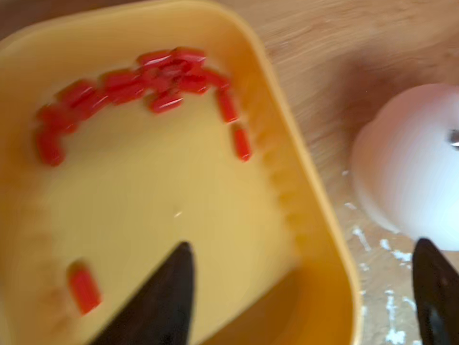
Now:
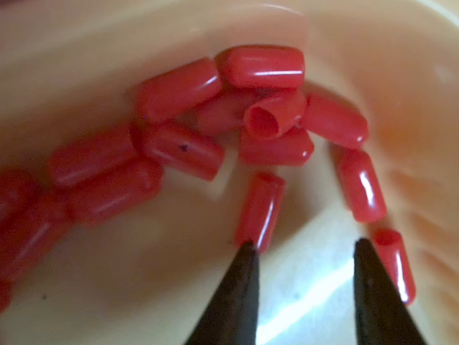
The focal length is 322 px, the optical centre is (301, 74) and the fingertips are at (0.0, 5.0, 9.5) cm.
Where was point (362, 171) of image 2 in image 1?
[227, 98]
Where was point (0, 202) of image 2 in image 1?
[82, 90]
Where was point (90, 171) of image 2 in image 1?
[120, 83]
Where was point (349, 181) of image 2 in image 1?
[222, 103]
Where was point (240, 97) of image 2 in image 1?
[179, 64]
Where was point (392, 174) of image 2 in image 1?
[241, 103]
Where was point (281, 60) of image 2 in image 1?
[195, 52]
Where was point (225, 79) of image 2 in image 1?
[173, 57]
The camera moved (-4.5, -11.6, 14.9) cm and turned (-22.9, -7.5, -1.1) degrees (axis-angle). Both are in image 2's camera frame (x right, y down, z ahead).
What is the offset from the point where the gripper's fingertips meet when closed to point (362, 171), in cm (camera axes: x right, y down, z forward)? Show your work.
Same point in image 1: (227, 98)
Lens distortion: small
Without the rotation = (227, 98) rotated by (22.9, 7.5, 1.1) degrees = (269, -35)
Parallax in y = -35 - 171 = -206 px
Pixels from centre = -35 - 74 = -109 px
Depth = (focal length * move down - pixels from centre * move ahead) / parallax = (322 * (-11.6) - (-109) * 14.9) / (-206) = (-3735.2 - (-1624.1)) / (-206) = -2111.1 / (-206) = 10.2 cm
Right of the camera ~ 2.0 cm
Down from the camera ~ 2.9 cm
From the fingertips = (right, down, depth) - fingertips = (2.0, 2.9, 10.2) - (0.0, 5.0, 9.5) = (2.0, -2.1, 0.7) cm
If I closed now, would that point be between the fingertips? no
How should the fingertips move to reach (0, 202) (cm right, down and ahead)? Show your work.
Same point in image 1: (82, 90)
Lens distortion: small
Without the rotation = (82, 90) rotated by (22.9, 7.5, 1.1) degrees = (129, -44)
Parallax in y = -44 - 202 = -246 px
Pixels from centre = -44 - 74 = -118 px
Depth = (focal length * move down - pixels from centre * move ahead) / parallax = (322 * (-11.6) - (-118) * 14.9) / (-246) = (-3735.2 - (-1758.2)) / (-246) = -1977 / (-246) = 8.0 cm
Right of the camera ~ -7.5 cm
Down from the camera ~ 3.0 cm
From the fingertips = (right, down, depth) - fingertips = (-7.5, 3.0, 8.0) - (0.0, 5.0, 9.5) = (-7.5, -2.0, -1.5) cm
If I closed now, would that point be between the fingertips? no
